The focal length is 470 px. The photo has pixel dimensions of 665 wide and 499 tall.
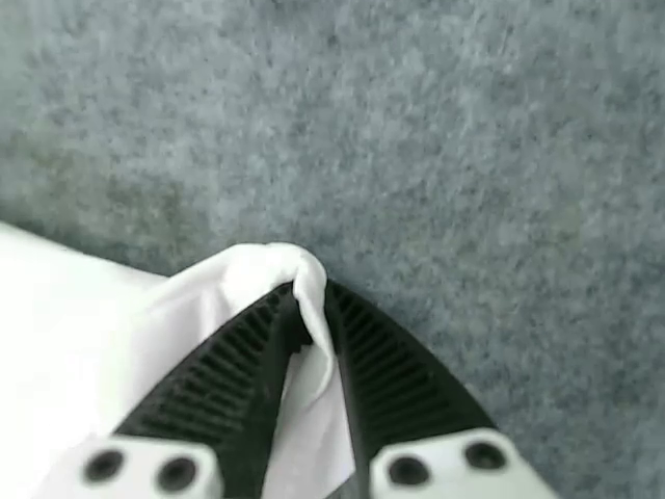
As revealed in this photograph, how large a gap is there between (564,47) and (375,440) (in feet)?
0.324

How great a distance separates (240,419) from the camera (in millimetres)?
86

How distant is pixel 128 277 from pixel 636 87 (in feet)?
0.441

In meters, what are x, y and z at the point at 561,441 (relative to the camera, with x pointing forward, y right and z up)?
(0.133, 0.066, -0.056)

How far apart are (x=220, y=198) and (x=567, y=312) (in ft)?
0.314

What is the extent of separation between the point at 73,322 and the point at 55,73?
0.062 m

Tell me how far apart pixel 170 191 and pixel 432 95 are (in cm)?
6.9

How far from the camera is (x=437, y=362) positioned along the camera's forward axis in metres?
0.099

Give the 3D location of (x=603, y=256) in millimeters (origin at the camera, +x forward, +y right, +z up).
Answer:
(123, 72, -4)

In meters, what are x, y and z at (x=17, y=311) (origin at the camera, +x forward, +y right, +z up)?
(0.122, -0.080, -0.018)

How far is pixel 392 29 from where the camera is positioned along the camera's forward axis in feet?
0.364

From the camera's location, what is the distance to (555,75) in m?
0.114

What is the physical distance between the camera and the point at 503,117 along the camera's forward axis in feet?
0.380

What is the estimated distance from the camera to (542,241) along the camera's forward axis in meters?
0.122

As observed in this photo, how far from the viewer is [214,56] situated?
112mm

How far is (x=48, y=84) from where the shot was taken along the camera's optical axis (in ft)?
0.372

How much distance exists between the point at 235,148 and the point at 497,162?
0.065 m

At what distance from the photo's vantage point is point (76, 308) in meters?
0.122
